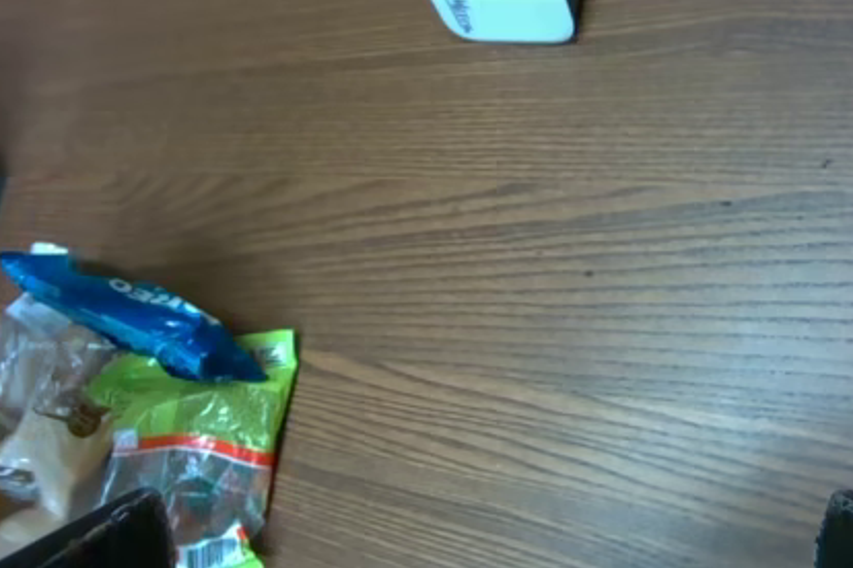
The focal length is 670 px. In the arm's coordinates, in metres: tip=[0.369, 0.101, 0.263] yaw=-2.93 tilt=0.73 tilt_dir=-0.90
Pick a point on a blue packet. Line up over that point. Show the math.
Blue packet: pixel (155, 326)
Spot straight below the gripper: (687, 452)
Offset right in the image ≈ -0.305 m
Offset up in the image ≈ 0.070 m
Image right, in the arm's axes = (cos(yaw), sin(yaw)) = (cos(-2.93), sin(-2.93)) = (-0.978, -0.210)
Image up, in the arm's axes = (-sin(yaw), cos(yaw)) = (0.210, -0.978)
Move = offset right × image right + offset up × image up = -0.305 × (-0.978, -0.210) + 0.070 × (0.210, -0.978) = (0.313, -0.004) m
Goal = tip + move = (0.369, 0.101) + (0.313, -0.004) = (0.682, 0.097) m
Length of the move = √(0.313² + (-0.004)²) = 0.313 m
Already lined up (within 0.02 m)? 0.313 ≥ 0.02, so no
